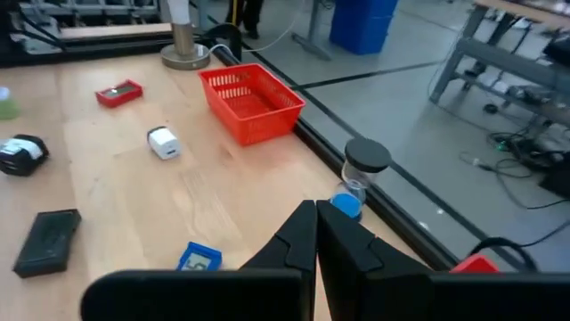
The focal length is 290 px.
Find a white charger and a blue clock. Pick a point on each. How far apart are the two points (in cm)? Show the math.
White charger: at (163, 141), depth ≈ 36.8 cm
Blue clock: at (200, 258), depth ≈ 27.3 cm
Gap in the image plane ≈ 14.0 cm
Depth gap = 36.8 − 27.3 = 9.5 cm
Total distance = √(gap in the image plane² + depth gap²) = √(14.0² + 9.5²) = 16.9 cm
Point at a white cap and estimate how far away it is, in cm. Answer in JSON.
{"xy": [4, 92], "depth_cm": 39.4}
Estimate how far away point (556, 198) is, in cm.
169.6
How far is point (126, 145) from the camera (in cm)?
39.4
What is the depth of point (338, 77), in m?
2.572
